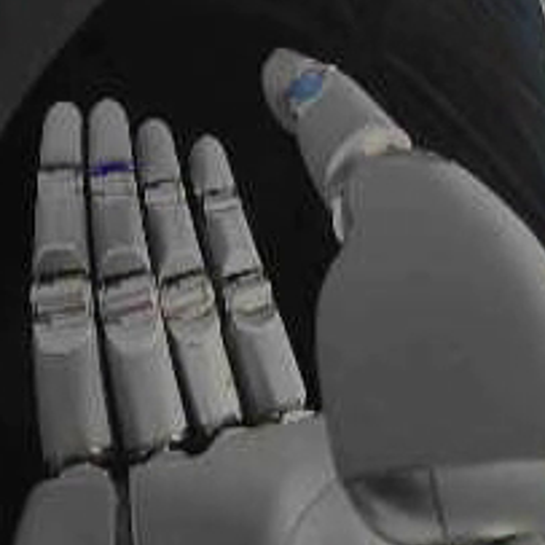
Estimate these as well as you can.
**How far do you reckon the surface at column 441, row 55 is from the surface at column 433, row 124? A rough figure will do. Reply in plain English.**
My estimate is 27 centimeters.

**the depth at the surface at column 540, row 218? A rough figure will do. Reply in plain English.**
100 centimeters from the camera.

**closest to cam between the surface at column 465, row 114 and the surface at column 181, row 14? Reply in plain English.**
The surface at column 181, row 14 is closest.

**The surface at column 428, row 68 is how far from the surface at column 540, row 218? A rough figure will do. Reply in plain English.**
I get 57 centimeters.

